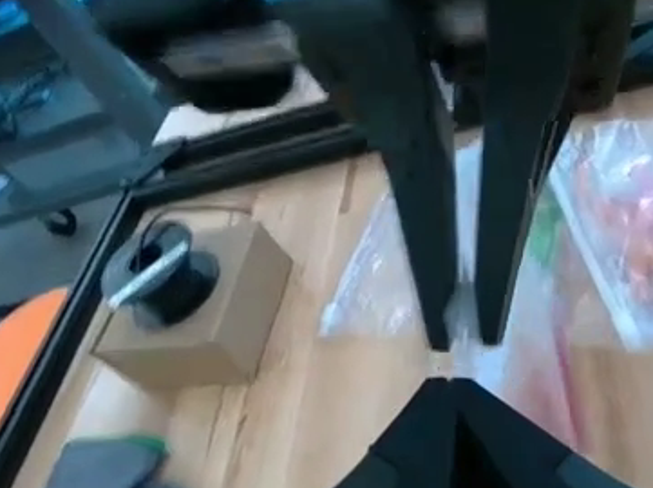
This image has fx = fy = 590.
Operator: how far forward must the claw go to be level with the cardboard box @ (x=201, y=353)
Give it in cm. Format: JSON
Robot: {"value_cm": 24.5}
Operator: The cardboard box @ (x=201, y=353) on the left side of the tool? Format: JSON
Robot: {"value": true}
